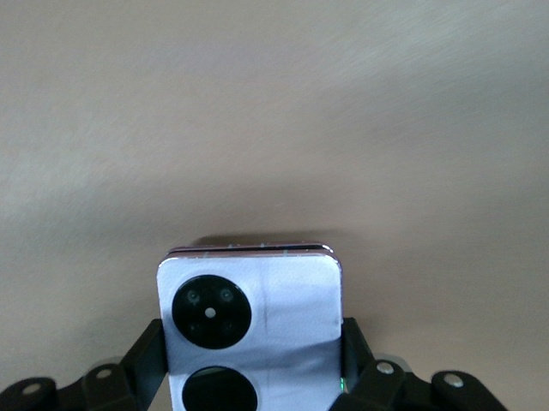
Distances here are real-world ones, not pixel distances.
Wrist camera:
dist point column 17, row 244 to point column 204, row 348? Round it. about 10 cm
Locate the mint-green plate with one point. can't see any mint-green plate
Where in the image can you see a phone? column 258, row 330
